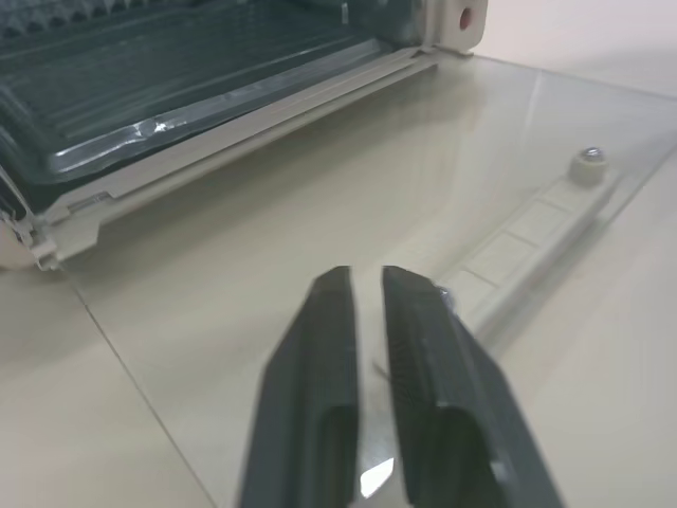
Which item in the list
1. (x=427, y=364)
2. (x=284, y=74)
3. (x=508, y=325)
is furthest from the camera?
(x=284, y=74)

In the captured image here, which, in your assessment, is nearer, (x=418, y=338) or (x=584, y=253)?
(x=418, y=338)

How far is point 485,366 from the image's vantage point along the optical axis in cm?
6.6

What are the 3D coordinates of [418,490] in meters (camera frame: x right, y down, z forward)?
(0.013, 0.038, 0.067)

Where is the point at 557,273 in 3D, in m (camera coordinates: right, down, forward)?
(0.090, 0.007, 0.171)

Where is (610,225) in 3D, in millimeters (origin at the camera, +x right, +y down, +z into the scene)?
(125, -14, 189)

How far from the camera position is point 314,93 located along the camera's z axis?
0.721 ft

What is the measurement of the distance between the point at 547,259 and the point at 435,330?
0.375 feet

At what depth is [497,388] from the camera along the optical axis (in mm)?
63

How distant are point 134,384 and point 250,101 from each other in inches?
5.58

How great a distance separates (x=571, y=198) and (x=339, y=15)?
22.8 centimetres

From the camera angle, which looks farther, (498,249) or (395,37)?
(395,37)

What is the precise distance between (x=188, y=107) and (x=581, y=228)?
0.619ft

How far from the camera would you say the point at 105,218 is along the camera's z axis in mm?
175

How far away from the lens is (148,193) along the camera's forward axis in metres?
0.182

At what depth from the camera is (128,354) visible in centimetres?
16.2

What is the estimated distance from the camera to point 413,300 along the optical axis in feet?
0.247

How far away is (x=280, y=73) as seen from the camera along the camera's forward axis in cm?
23.7

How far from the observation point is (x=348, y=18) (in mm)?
307

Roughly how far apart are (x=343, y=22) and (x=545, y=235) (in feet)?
0.777

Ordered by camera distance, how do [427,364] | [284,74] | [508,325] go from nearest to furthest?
[427,364] → [508,325] → [284,74]

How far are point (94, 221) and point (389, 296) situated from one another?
145 mm

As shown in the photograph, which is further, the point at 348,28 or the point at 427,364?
the point at 348,28
